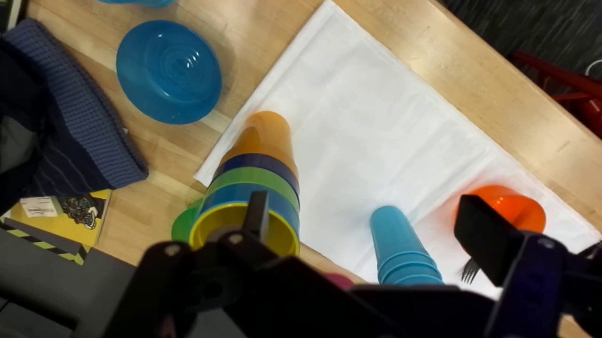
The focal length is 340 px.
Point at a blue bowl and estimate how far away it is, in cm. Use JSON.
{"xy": [169, 70], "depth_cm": 44.2}
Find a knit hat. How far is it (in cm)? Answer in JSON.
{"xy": [89, 113], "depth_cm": 43.9}
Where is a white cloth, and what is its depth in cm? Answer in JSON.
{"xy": [357, 121], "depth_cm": 47.1}
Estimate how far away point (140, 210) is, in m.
0.552
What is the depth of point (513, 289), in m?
0.085
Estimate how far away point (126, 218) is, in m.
0.560
